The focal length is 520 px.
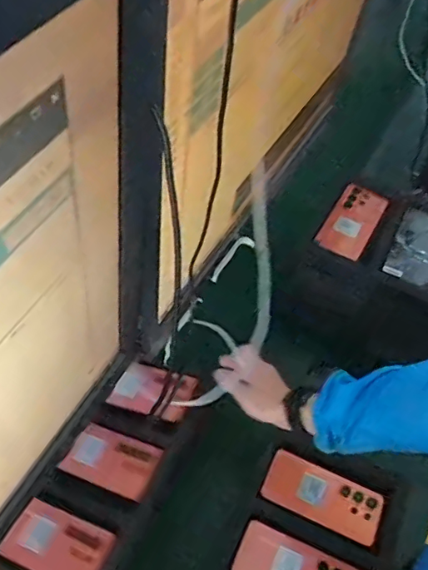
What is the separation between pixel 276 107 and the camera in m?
0.883

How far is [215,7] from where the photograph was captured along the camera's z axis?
21.9 cm

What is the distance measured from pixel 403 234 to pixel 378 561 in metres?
0.477

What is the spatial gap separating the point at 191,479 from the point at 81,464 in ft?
0.509

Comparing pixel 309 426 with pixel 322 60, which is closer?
pixel 309 426

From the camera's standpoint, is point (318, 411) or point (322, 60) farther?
point (322, 60)

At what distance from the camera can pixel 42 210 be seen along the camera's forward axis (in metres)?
0.186

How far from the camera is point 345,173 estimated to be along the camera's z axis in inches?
42.84

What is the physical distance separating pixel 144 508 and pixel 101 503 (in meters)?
0.058

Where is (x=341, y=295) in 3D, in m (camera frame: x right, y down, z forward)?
(0.198, 0.017, 0.803)

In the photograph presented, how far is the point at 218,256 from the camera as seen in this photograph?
0.449 meters

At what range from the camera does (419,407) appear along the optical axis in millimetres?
487

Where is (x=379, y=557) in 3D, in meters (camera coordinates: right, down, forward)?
(0.220, 0.363, 0.677)

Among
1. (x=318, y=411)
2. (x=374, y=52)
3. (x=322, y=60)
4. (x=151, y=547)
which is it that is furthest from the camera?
(x=374, y=52)

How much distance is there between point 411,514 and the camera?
0.706 meters

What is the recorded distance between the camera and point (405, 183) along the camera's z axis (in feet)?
3.363

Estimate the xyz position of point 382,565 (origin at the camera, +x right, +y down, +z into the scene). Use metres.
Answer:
(0.222, 0.370, 0.671)

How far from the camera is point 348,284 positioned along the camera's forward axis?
0.794 metres

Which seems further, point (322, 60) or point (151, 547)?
point (322, 60)

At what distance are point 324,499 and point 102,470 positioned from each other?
0.314 m

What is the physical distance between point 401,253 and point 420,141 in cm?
28.0

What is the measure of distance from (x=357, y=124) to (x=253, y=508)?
70.8 centimetres

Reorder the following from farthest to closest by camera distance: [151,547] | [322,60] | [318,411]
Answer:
1. [322,60]
2. [151,547]
3. [318,411]
